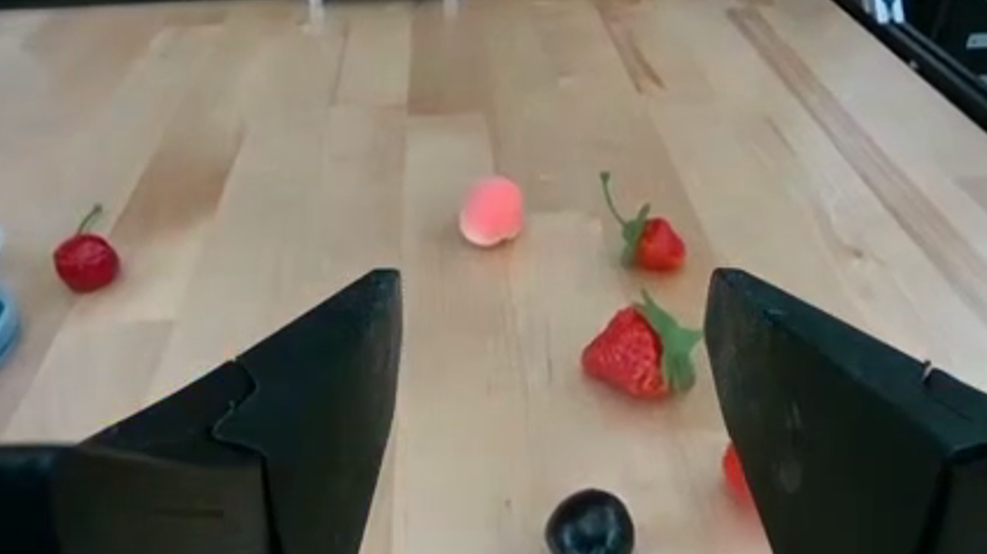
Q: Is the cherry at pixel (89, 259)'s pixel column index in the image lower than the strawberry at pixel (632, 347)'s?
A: yes
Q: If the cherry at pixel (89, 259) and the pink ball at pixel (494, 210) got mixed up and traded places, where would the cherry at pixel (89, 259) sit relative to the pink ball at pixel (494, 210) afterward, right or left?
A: right
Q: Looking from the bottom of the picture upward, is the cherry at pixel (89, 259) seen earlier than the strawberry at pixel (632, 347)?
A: no
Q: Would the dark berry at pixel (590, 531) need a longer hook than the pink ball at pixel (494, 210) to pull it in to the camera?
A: no
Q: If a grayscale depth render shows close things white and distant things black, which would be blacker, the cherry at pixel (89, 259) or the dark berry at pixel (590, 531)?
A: the cherry
